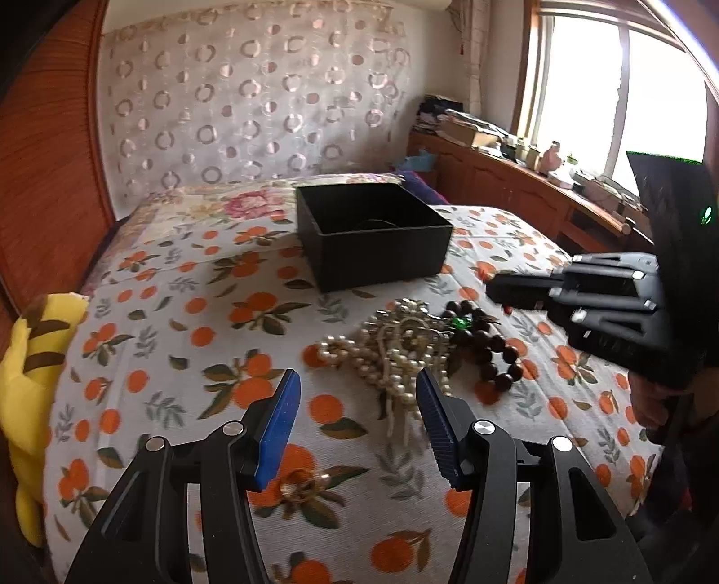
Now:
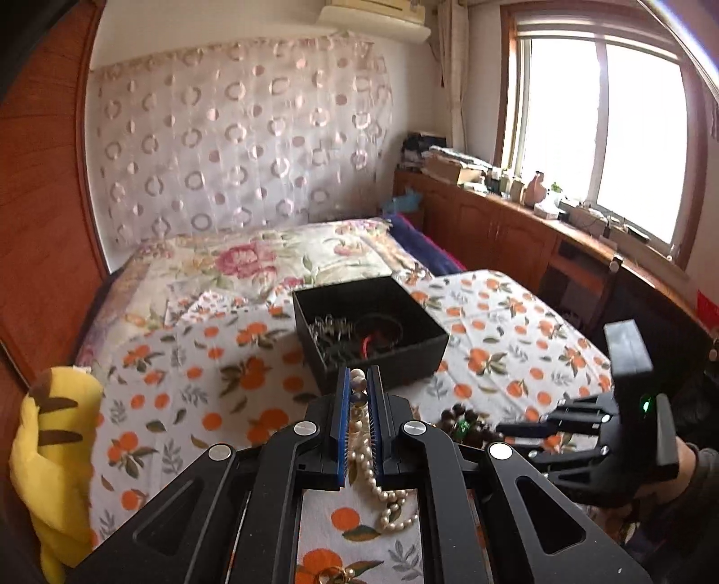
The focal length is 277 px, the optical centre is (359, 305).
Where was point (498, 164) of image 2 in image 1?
[514, 133]
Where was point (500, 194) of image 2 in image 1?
[515, 161]
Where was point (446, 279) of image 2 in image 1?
[454, 207]
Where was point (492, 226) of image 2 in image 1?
[505, 189]
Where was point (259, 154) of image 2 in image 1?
[273, 109]
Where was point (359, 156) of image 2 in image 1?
[374, 115]
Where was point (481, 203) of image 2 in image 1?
[494, 167]
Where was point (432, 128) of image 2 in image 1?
[449, 93]
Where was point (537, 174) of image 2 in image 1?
[553, 144]
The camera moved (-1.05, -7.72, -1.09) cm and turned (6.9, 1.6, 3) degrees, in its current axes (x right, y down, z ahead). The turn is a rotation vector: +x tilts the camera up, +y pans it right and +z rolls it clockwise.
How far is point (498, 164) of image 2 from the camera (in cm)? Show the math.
In image 1: (514, 133)
Lens distortion: too large to triangulate
Depth by eye ≈ 166.3 cm
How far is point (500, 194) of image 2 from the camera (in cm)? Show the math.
In image 1: (515, 161)
Lens distortion: too large to triangulate
Depth by eye ≈ 158.9 cm
